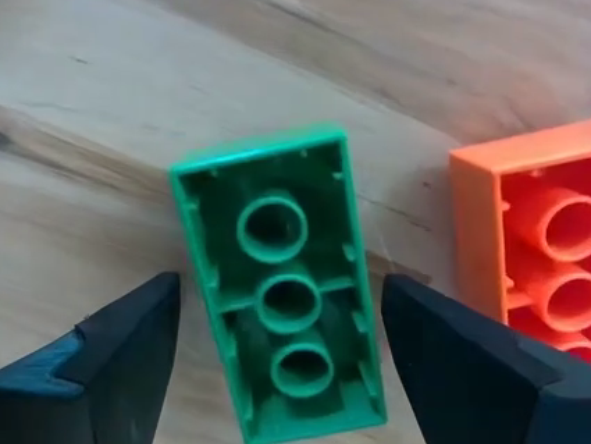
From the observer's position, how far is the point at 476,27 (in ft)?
0.329

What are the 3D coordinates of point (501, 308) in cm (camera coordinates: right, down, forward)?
(4.1, 1.7, 9.5)

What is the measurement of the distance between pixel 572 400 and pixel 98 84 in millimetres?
100

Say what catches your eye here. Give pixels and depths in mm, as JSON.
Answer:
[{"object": "red block", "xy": [572, 254], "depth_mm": 93}, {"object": "green block", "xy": [285, 304], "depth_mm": 98}]

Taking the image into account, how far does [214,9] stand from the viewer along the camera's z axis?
0.303 ft

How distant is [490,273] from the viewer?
96mm

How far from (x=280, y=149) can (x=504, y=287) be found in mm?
52

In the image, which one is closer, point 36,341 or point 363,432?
point 36,341

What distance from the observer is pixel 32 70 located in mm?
92

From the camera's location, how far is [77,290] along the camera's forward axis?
109 millimetres

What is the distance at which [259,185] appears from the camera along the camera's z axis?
0.302 ft

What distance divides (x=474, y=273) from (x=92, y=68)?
3.76 inches

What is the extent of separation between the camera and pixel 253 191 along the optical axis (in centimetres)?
9.2

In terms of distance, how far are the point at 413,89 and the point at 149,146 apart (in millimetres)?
61

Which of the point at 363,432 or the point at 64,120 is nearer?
the point at 64,120

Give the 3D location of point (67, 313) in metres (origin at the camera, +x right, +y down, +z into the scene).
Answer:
(-0.059, 0.024, 0.111)

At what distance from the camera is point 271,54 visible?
9.7cm
